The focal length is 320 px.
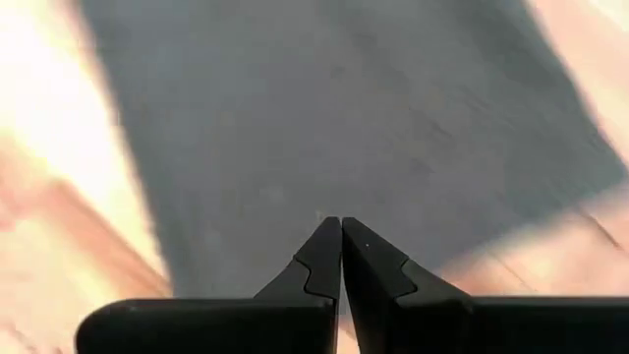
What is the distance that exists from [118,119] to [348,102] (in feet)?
0.423

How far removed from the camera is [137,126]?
0.579ft

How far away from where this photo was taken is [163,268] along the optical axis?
0.168 metres

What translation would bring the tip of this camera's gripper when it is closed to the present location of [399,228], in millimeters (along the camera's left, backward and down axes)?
(-34, -56, 8)

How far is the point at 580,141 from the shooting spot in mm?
167

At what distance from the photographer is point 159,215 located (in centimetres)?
17.1

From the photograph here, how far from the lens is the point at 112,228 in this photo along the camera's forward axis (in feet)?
0.562

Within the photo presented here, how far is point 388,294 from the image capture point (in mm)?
61

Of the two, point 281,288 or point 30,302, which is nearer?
point 281,288

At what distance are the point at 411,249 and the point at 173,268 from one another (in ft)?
0.412

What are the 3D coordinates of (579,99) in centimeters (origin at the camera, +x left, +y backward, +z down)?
(-14.3, -16.9, -4.2)

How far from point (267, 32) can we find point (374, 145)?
0.088 meters

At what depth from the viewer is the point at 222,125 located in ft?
0.574

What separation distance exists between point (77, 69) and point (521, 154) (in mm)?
252

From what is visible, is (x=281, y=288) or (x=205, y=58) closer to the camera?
(x=281, y=288)

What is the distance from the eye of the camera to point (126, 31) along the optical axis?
183mm

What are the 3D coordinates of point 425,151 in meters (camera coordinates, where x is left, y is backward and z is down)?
(-0.059, -0.169, -0.014)

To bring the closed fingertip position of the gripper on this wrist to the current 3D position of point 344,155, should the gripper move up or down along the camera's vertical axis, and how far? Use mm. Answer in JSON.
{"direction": "up", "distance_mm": 30}

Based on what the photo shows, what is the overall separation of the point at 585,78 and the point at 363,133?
12.4 centimetres

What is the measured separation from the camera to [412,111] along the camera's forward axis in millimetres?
171

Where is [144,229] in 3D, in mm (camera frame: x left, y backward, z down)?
(92, -171, 28)

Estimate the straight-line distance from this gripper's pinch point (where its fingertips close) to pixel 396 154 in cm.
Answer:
7.5

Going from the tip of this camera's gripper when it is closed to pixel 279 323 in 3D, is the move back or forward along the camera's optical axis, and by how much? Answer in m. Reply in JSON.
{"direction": "back", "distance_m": 0.075}

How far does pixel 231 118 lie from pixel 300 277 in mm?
130

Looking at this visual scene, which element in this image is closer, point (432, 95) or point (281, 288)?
point (281, 288)
